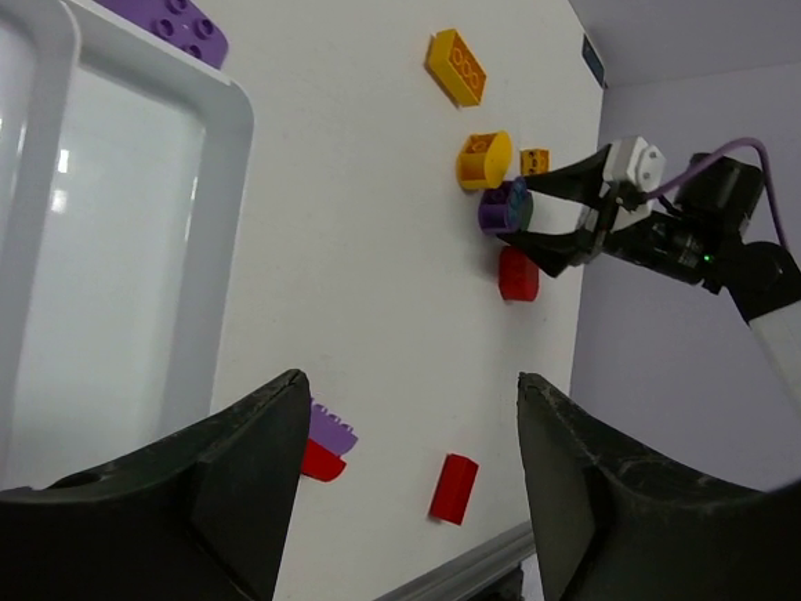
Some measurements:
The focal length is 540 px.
<question>If a tracker's offset is estimated x minus true x (rightward positive), and it put the estimate on the red lego near (x=459, y=470) when the truth was the purple lego near (x=160, y=10), is the offset negative or positive?</question>
<answer>positive</answer>
<question>If this photo were printed mirror-reversed across a two-page spread, which page would the white tray near (x=140, y=234) be on, left or right?</question>
<answer>right</answer>
<question>If this image were mirrored top-to-bottom, would the red lego near (x=459, y=470) then be to the left or right of the purple lego near (x=160, y=10)?</question>
<answer>right</answer>
<question>If something moved straight from the lens to each object at the same pace, which trip, to the purple lego near (x=160, y=10) or the red lego near (x=459, y=470), would be slower?</question>
<answer>the red lego</answer>
<question>Which way should the camera pan to push the white tray near (x=140, y=234) out of the frame as quickly as possible: right or left?</question>
<answer>right</answer>
